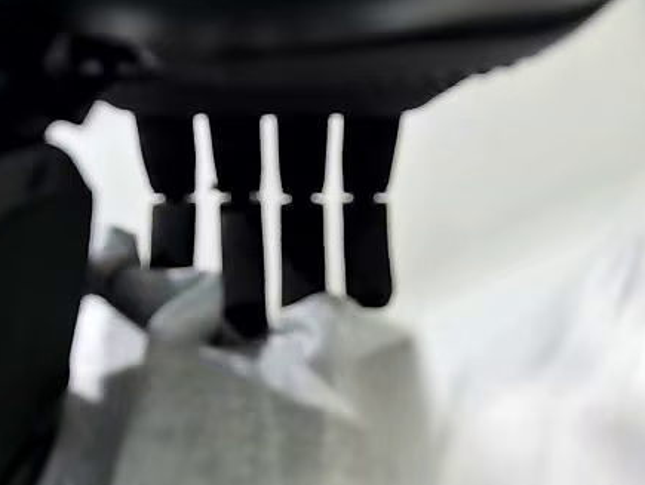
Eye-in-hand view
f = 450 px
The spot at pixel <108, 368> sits 9 cm from the camera.
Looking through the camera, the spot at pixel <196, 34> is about 6 cm away.
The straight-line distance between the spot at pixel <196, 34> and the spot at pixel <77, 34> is 2 cm.
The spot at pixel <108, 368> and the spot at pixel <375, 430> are 15 cm apart.
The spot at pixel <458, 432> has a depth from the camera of 21 cm.
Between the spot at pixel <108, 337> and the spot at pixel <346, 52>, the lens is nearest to the spot at pixel <346, 52>.
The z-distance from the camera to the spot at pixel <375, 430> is 21 cm.
